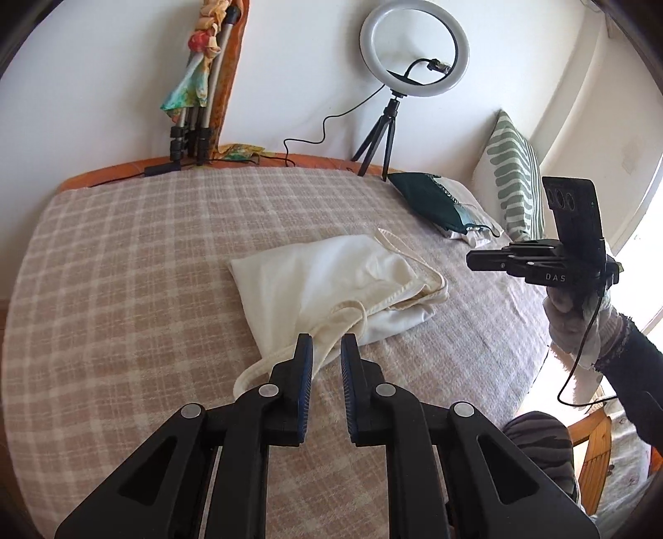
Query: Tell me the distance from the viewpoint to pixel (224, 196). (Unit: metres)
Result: 0.346
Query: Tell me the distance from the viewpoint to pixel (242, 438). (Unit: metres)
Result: 0.054
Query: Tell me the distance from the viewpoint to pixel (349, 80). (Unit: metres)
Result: 0.435
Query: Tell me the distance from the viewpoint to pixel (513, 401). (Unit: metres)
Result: 0.255
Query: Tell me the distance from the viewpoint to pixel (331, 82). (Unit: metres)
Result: 0.426
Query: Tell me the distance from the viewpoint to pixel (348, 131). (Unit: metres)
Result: 0.549
